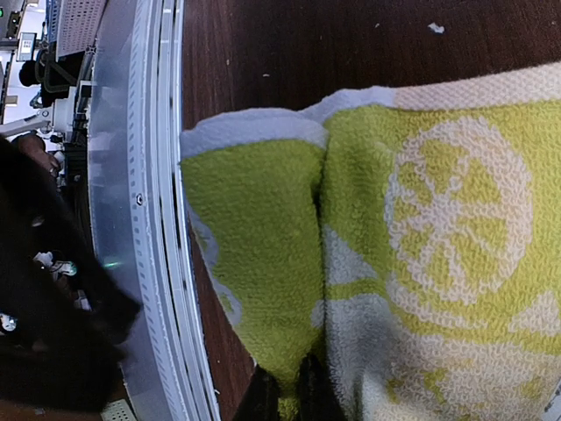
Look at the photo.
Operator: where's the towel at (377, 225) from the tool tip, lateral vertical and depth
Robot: 0.021 m to the right; 0.055 m up; 0.001 m forward
